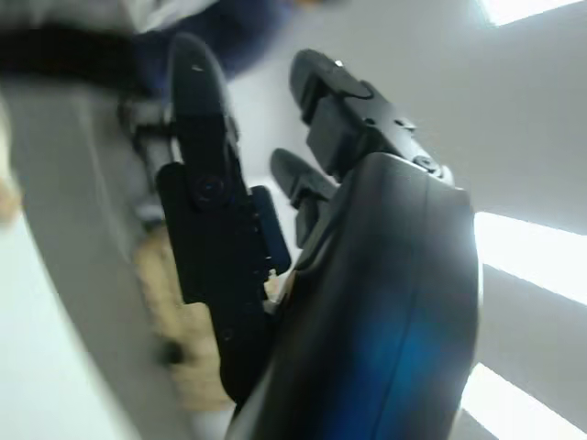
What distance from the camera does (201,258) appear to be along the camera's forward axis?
75 millimetres

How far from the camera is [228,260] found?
75mm

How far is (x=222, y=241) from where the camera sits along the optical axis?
0.246ft

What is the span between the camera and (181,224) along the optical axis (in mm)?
75

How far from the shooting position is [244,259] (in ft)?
0.246
